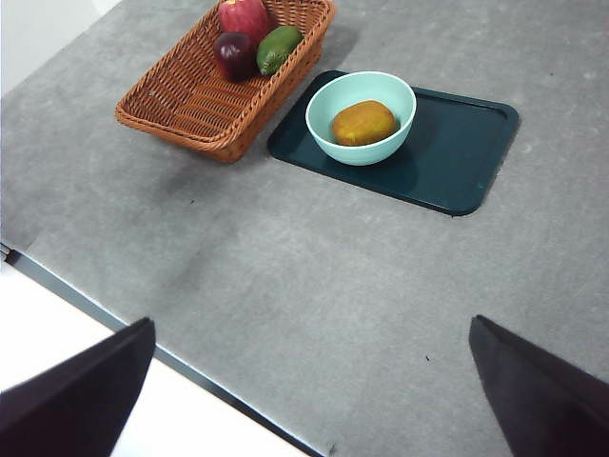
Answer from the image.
To get my fingers lined up with the bowl near (324, 124), which way and how far do I move sideways, in cm? Digits only. Positive means left.
-1.4
Where's the yellow-brown fruit near (363, 124) relative to you, gripper frame, all three ways, in cm? Digits only. Use signs: + is left and down and forward.
(-5.5, -0.8, +37.2)
How far does the plate near (466, 144) sit from the gripper fingertips, in cm? Digits only.
41.6
